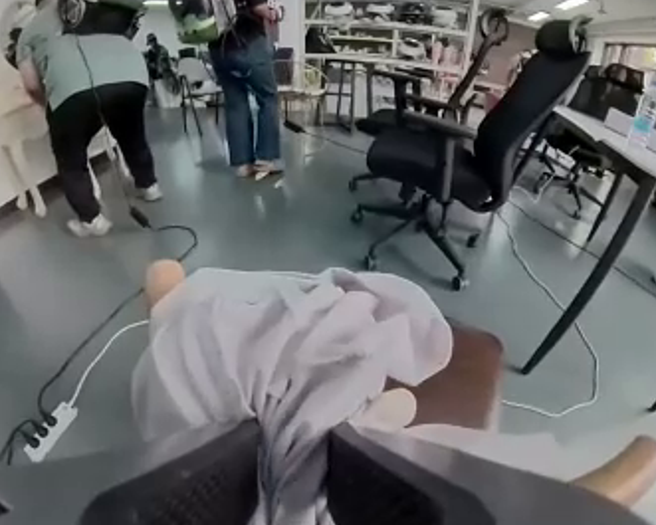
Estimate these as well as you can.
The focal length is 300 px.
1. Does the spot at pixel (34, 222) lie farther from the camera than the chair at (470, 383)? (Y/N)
Y
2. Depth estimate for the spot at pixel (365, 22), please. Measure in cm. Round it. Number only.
323
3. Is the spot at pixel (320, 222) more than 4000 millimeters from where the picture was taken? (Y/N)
N
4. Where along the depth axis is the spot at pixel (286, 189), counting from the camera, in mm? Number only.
1980
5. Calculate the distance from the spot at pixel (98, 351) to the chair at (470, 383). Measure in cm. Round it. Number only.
121
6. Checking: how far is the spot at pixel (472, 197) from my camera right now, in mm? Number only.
1149
